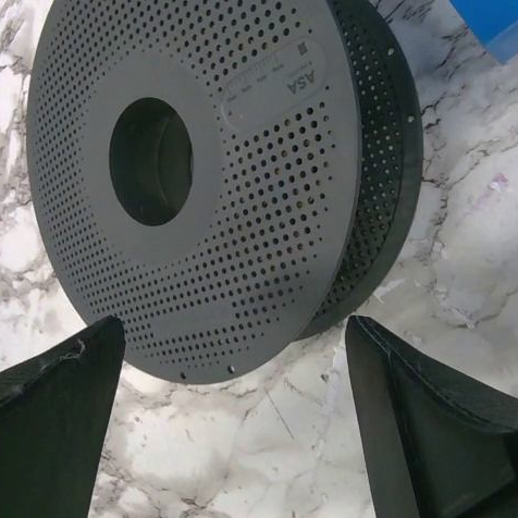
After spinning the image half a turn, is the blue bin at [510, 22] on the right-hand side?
No

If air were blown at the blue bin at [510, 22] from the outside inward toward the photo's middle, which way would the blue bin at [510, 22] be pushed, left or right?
Left

